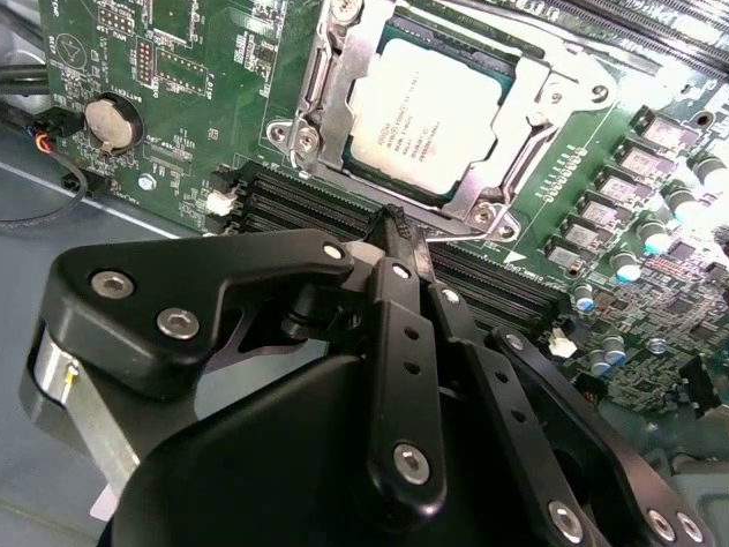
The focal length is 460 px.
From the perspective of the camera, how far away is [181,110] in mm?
176

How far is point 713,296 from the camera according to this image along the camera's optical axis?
0.17 metres

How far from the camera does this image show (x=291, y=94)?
163mm

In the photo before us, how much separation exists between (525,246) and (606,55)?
7.1 cm

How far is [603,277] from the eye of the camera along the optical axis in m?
0.18

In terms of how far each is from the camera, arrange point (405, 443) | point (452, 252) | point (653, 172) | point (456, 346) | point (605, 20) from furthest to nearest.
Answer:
point (452, 252) → point (653, 172) → point (605, 20) → point (456, 346) → point (405, 443)

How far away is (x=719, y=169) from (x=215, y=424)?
15.8cm

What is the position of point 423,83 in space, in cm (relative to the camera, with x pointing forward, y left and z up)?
(14.3, -1.9, 6.0)

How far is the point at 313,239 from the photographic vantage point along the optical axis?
4.54 inches

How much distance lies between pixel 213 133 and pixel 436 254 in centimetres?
10.1

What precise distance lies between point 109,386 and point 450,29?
129 mm

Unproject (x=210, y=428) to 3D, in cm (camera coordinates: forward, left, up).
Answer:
(6.5, 2.2, -2.2)

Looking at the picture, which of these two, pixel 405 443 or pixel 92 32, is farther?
pixel 92 32

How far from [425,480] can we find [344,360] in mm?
31

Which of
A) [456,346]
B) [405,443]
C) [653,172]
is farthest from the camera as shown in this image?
[653,172]

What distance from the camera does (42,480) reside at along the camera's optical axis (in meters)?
0.13

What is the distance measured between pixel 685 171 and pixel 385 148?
100mm

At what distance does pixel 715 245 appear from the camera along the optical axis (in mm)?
162

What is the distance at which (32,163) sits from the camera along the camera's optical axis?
21.0 centimetres

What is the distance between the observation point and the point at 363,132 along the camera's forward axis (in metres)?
0.16

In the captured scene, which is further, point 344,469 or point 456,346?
point 456,346

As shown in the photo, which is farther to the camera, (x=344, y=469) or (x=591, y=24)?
(x=591, y=24)

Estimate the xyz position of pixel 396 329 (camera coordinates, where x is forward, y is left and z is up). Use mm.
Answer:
(93, -6, -11)
